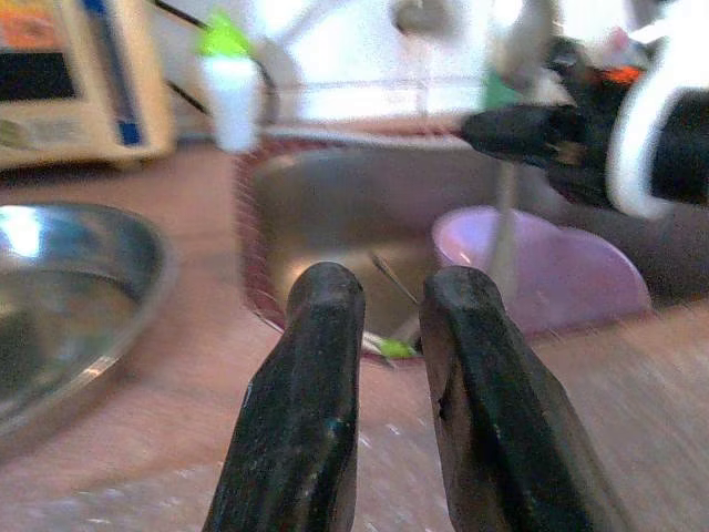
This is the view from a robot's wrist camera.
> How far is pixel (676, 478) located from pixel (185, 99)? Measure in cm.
49.2 cm.
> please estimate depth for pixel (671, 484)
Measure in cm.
14.5 cm.
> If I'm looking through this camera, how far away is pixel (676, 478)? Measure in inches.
5.8 in.
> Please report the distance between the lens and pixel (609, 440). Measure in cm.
15.8 cm.
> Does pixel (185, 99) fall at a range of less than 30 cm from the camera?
Nope.
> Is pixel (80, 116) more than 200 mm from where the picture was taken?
Yep.
